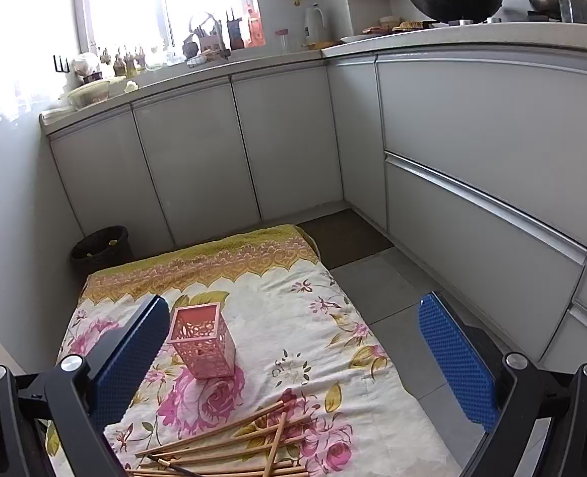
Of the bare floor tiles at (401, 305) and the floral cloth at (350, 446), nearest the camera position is the floral cloth.
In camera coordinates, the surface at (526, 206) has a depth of 49.4 cm.
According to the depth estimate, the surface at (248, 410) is 39.9 cm from the camera.
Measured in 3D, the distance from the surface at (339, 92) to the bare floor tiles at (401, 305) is 83.5 cm.
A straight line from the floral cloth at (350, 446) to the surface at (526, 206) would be 53.6 cm long.
